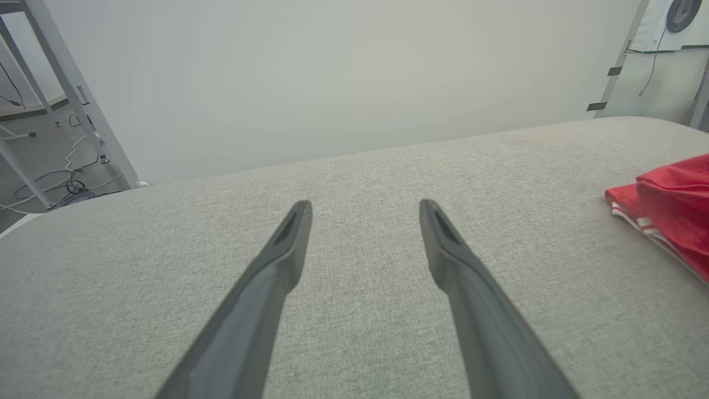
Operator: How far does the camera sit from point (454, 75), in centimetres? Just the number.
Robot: 59.7
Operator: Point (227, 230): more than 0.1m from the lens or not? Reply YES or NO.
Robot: YES
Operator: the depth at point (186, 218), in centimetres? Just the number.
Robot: 27.8
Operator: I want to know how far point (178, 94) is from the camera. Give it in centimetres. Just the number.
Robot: 51.4
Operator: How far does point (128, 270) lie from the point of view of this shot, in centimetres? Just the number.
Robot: 22.3
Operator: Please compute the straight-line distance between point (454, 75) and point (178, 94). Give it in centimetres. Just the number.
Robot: 57.6
